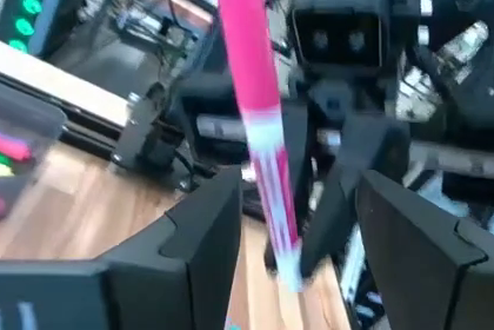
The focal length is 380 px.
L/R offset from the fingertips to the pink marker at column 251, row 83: Left 0.016 m.
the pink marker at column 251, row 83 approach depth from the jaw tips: 0.013 m.
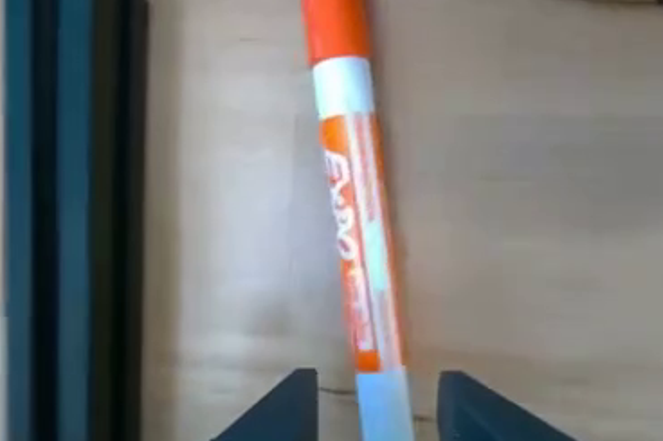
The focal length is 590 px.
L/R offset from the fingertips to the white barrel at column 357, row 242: Left 0.006 m.
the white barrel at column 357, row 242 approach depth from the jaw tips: 0.008 m.
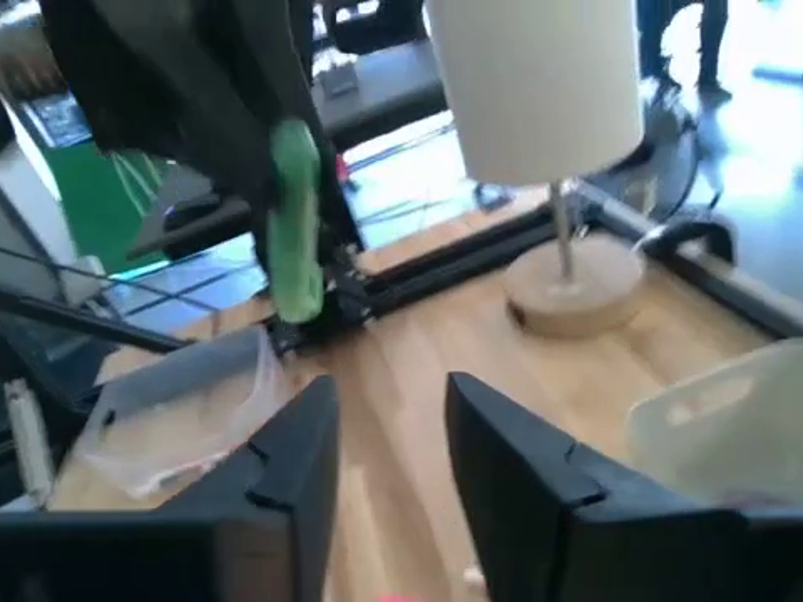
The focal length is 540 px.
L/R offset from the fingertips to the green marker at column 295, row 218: Left 0.024 m.
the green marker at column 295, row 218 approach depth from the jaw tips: 0.039 m.
